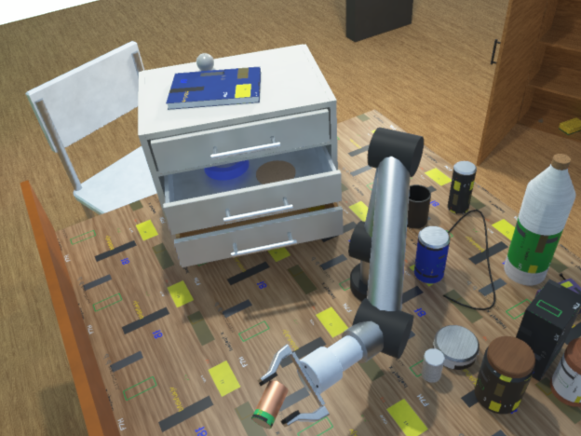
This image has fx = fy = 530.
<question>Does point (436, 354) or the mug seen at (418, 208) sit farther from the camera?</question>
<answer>the mug seen at (418, 208)</answer>
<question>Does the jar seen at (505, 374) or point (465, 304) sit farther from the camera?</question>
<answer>point (465, 304)</answer>
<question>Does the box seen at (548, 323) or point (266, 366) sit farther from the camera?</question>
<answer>point (266, 366)</answer>
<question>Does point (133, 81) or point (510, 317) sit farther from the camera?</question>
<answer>point (133, 81)</answer>
